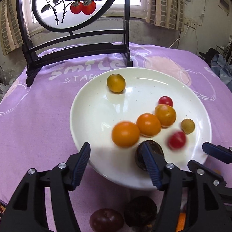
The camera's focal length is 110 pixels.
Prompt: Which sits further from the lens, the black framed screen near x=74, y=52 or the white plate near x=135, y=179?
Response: The black framed screen

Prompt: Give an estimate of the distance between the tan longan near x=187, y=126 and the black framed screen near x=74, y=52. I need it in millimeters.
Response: 372 millimeters

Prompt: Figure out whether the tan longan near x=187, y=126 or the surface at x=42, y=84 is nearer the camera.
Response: The tan longan near x=187, y=126

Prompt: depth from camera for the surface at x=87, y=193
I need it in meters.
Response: 0.121 meters

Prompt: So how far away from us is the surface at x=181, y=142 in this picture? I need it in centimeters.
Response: 13.5 centimeters

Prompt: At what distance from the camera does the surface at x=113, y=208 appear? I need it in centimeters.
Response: 10.9 centimeters

